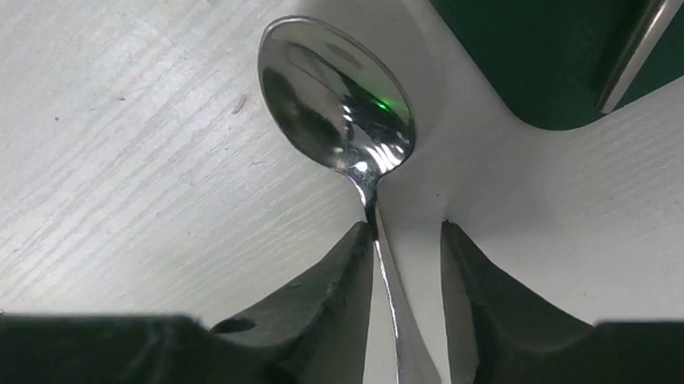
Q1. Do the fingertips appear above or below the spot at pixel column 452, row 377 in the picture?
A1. In the picture, the fingertips are above the spot at pixel column 452, row 377.

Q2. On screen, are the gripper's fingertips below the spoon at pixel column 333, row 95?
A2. Yes.

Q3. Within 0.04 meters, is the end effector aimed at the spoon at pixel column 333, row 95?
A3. No

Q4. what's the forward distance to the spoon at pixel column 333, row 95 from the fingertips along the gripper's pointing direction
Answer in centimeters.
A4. Still 0.7 centimeters.

